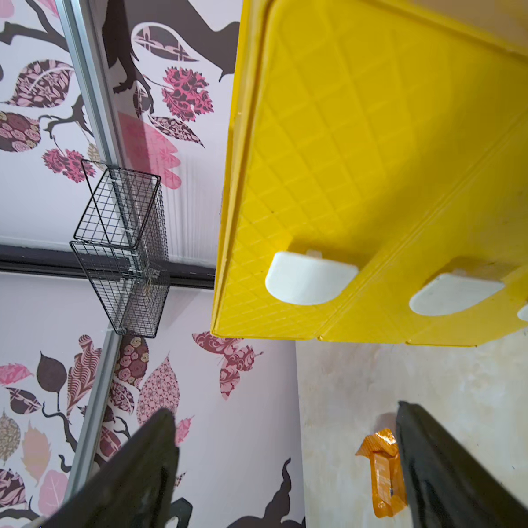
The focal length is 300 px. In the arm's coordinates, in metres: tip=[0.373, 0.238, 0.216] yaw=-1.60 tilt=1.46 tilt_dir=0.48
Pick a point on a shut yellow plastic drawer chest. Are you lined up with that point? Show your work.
Shut yellow plastic drawer chest: pixel (378, 160)
Where the gripper would land if lowered vertically: right of the image
Offset right in the image ≈ 0.054 m, ignoring height (the point only appears left of the landing spot because of the viewpoint)
Offset up in the image ≈ 0.059 m
Image right, in the arm's axes = (cos(yaw), sin(yaw)) = (cos(-1.60), sin(-1.60)) = (-0.029, -1.000)
Image up, in the arm's axes = (-sin(yaw), cos(yaw)) = (1.000, -0.029)
Move = offset right × image right + offset up × image up = 0.054 × (-0.029, -1.000) + 0.059 × (1.000, -0.029) = (0.057, -0.056) m
New position = tip + move = (0.373, 0.238) + (0.057, -0.056) = (0.430, 0.182) m
Length of the move = √(0.057² + (-0.056)²) = 0.080 m
Lined up (within 0.02 m)? 0.080 ≥ 0.02, so no
